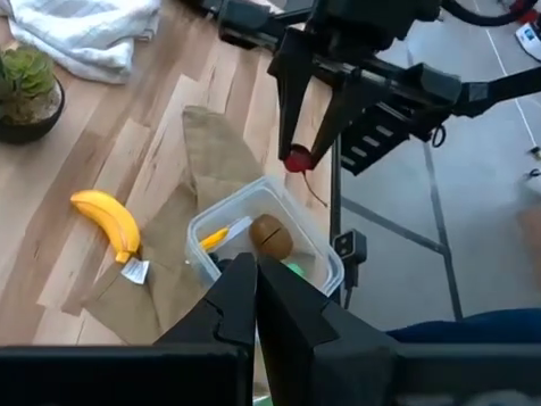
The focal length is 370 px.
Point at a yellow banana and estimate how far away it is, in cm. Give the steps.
Pixel: (97, 205)
Endpoints: (87, 190), (135, 253)
Size in the image = √((135 - 87)² + (253 - 190)²) = 79 px
True size ≈ 9.1 cm
Distance = focal length × true size / size in the image = 370 × 9.1 / 79 = 42.6 cm
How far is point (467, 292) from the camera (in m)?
2.240
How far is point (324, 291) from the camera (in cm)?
46.9
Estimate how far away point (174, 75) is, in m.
0.617
